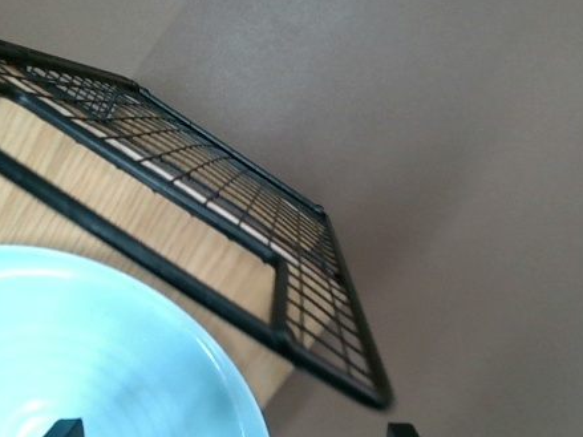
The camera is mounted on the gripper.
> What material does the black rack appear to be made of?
Coated metal wire
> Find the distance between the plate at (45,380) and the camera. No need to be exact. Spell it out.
Nineteen centimetres
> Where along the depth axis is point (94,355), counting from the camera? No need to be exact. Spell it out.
Nineteen centimetres
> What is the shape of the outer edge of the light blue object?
Curved, like part of a circle
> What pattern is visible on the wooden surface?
The wooden surface shows a fine, streaked grain in light brown tones.
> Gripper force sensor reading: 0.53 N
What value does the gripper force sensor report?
The gripper force sensor reports 0.53 N.
